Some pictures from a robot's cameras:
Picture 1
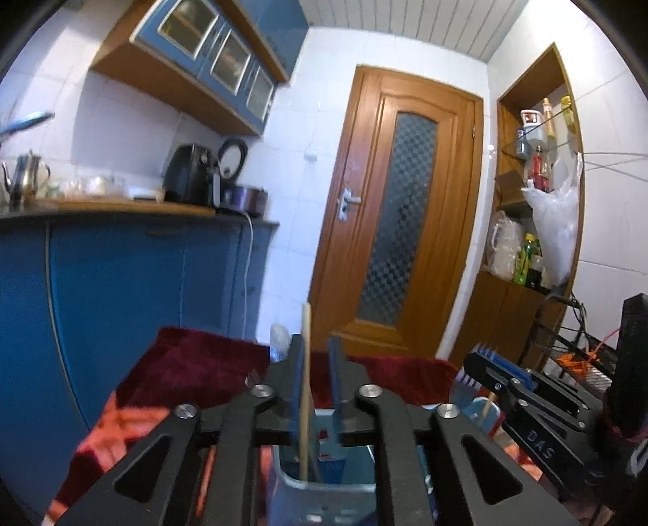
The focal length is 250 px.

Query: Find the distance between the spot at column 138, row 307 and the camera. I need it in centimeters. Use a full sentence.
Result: The camera sees the spot at column 138, row 307 at a depth of 54.7 cm.
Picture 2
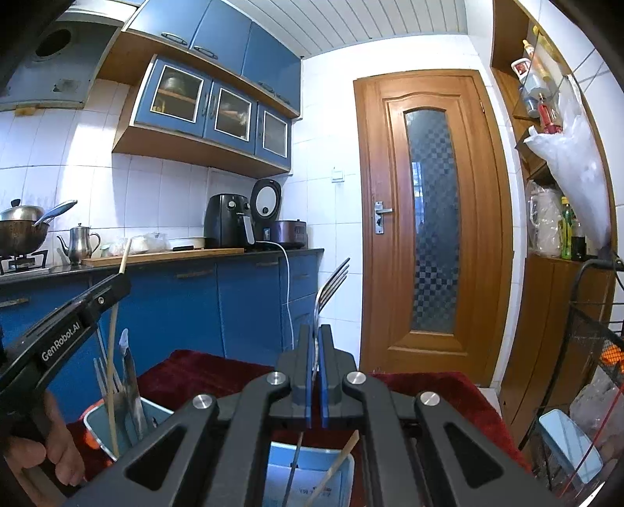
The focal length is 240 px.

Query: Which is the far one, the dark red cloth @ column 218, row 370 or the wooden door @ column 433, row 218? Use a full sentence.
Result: In terms of distance to the camera, between the dark red cloth @ column 218, row 370 and the wooden door @ column 433, row 218 the larger belongs to the wooden door.
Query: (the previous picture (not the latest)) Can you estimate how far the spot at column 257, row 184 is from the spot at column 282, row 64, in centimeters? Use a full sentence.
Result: The Euclidean distance from the spot at column 282, row 64 to the spot at column 257, row 184 measures 79.8 cm.
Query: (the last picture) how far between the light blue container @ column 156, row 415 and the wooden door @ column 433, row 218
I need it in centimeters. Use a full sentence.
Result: A string stretched from the light blue container @ column 156, row 415 to the wooden door @ column 433, row 218 would measure 130.9 cm.
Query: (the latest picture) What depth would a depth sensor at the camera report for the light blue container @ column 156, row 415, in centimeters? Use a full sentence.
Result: Looking through the camera, the light blue container @ column 156, row 415 is about 13.6 cm away.
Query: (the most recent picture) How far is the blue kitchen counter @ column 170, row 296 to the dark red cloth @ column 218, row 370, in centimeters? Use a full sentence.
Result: The direct distance between the blue kitchen counter @ column 170, row 296 and the dark red cloth @ column 218, row 370 works out to 39.8 cm.
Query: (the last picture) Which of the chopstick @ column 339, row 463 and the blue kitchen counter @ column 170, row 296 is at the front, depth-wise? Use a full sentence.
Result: For the chopstick @ column 339, row 463 versus the blue kitchen counter @ column 170, row 296, closer to the camera is the chopstick.
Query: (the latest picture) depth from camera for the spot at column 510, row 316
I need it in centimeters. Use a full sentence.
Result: The camera is separated from the spot at column 510, row 316 by 94.2 cm.
